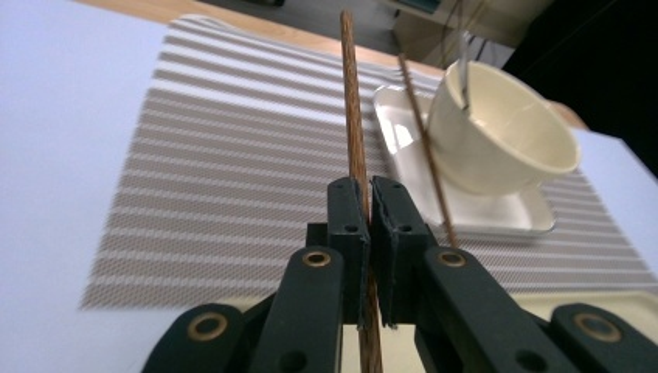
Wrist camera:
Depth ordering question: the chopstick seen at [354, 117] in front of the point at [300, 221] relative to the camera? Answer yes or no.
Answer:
yes
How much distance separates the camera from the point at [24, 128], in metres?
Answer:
0.184
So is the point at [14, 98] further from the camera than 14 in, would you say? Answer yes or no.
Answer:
no
